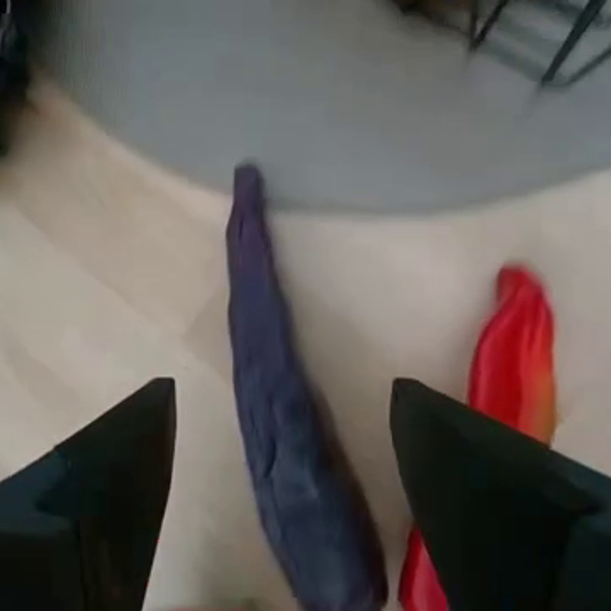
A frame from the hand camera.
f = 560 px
If the robot shifts sideways to the camera's right, does it go toward or away from the red pepper at column 511, row 375? toward
Sliding the red pepper at column 511, row 375 away from the purple eggplant at column 316, row 518? Push it right or left, as the camera sees it? right
